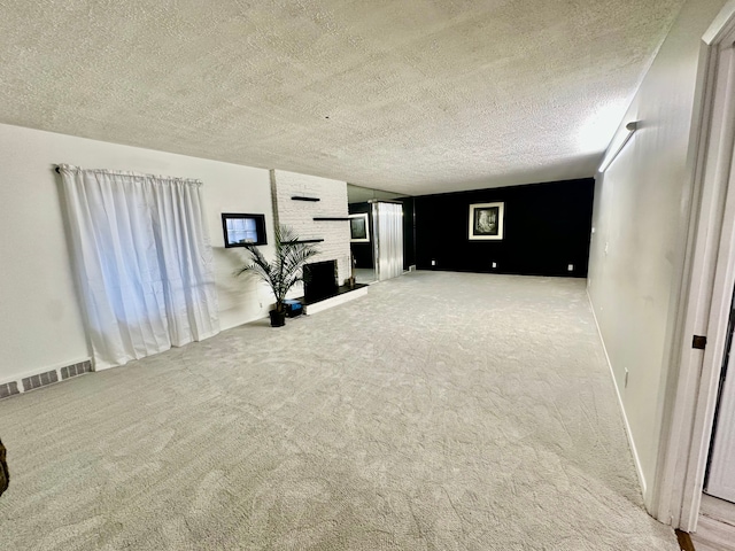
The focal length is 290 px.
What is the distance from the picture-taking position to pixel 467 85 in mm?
1957

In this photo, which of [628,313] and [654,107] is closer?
[654,107]

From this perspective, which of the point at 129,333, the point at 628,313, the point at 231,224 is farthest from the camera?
the point at 231,224

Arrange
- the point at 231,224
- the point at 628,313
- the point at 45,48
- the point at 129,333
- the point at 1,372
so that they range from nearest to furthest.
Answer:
the point at 45,48, the point at 628,313, the point at 1,372, the point at 129,333, the point at 231,224

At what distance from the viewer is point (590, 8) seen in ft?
4.27

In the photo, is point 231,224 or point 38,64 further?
point 231,224

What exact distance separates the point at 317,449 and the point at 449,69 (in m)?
2.45

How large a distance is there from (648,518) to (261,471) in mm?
1880

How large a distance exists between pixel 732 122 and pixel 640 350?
47.0 inches

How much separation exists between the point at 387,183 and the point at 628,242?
4516mm

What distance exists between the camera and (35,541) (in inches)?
50.3

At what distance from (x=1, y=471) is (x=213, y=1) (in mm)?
2270

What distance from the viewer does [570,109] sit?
8.04 feet

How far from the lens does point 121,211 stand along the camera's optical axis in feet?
9.93

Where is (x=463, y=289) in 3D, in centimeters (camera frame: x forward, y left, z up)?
(595, -198, -30)

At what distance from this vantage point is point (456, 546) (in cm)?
119

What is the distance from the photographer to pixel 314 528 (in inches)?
50.8

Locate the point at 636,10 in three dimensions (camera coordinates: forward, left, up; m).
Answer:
(1.33, -1.24, 1.22)

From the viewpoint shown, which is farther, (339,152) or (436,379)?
(339,152)

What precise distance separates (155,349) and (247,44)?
3.30 metres

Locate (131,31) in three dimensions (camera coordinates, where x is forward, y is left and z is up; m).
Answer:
(1.32, 1.08, 1.12)

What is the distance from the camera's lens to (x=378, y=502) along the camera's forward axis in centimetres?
140

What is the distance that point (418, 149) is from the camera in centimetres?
350
